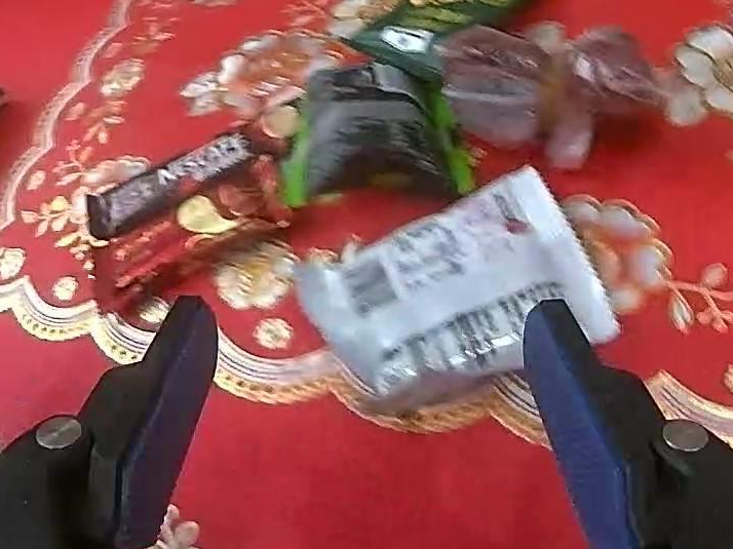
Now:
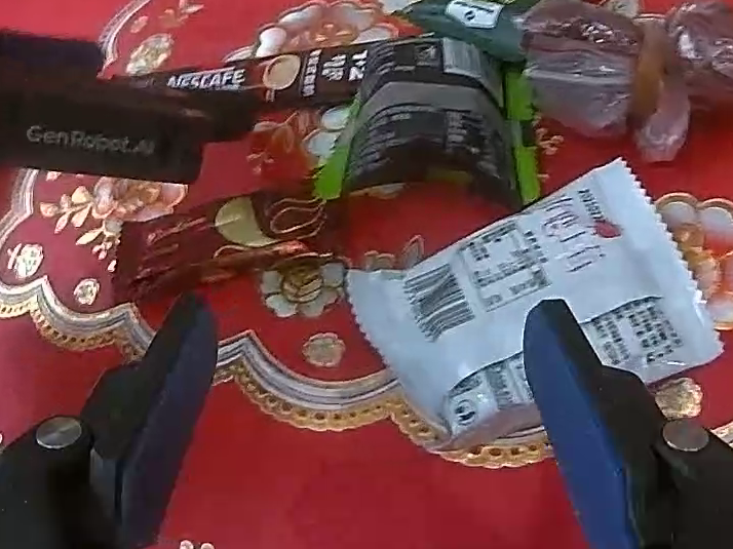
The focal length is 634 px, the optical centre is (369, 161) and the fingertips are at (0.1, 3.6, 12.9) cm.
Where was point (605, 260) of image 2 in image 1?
[513, 252]
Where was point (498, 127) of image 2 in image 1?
[433, 140]
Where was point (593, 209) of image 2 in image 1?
[505, 210]
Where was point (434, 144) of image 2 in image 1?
[380, 154]
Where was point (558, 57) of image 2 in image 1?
[473, 80]
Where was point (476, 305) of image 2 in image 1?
[400, 289]
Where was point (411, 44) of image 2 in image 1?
[352, 70]
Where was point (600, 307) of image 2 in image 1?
[506, 291]
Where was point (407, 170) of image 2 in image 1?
[355, 178]
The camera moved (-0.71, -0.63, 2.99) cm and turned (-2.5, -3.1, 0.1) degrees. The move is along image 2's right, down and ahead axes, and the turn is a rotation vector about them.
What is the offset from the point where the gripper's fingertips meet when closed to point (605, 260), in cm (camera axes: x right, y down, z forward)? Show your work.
Match in image 1: (513, 252)
Lens distortion: too large to triangulate
Estimated depth ≈ 15.1 cm
Right of the camera ≈ 6.0 cm
Down from the camera ≈ 2.5 cm
Offset = (right, down, depth) − fingertips = (6.0, 2.5, 15.1) − (0.1, 3.6, 12.9) = (5.9, -1.1, 2.2) cm
Between the fingers? no
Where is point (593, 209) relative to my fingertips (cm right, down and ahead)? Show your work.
Match in image 1: (505, 210)
Lens distortion: too large to triangulate
Estimated depth ≈ 16.3 cm
Right of the camera ≈ 6.1 cm
Down from the camera ≈ 1.3 cm
Offset = (right, down, depth) − fingertips = (6.1, 1.3, 16.3) − (0.1, 3.6, 12.9) = (6.0, -2.3, 3.4) cm
Between the fingers? no
